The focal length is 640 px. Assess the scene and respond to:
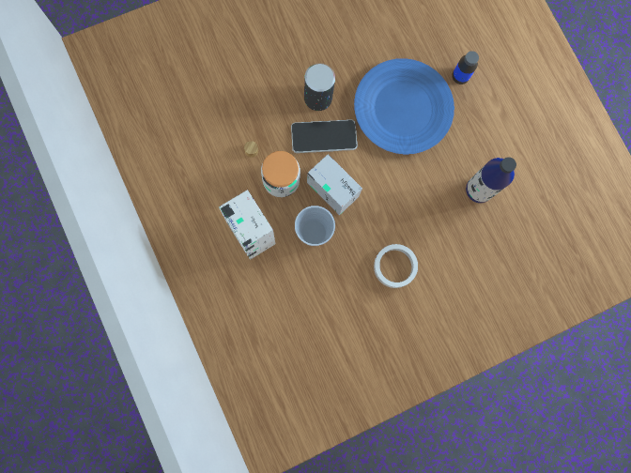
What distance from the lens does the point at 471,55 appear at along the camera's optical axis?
1417mm

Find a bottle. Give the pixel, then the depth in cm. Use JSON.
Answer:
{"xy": [491, 179], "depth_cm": 131.3}

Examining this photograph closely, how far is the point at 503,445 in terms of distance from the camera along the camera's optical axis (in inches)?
89.65

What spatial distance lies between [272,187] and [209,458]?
1.918 ft

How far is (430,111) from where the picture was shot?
1493 mm

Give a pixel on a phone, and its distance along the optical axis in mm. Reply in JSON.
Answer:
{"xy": [324, 136], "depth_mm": 1470}

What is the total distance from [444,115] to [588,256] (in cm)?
46.5

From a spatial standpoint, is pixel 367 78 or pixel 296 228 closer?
pixel 296 228

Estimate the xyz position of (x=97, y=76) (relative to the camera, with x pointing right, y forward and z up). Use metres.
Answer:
(-0.502, 1.485, 0.369)

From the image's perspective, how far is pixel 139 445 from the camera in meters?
2.239

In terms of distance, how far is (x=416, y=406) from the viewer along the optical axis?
229.1 centimetres

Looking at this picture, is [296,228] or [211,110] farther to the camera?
[211,110]

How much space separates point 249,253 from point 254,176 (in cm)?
20.3

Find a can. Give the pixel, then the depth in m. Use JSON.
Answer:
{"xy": [318, 86], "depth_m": 1.370}

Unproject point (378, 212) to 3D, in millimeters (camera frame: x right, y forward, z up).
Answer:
(145, 1451, 55)

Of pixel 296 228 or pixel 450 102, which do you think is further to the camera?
pixel 450 102

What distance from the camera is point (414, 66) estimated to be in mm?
1498

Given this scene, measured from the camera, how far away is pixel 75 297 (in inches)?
91.33

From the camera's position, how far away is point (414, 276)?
1.404 metres

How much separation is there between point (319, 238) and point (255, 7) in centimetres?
58.3

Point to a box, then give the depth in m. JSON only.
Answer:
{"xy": [248, 224], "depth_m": 1.260}
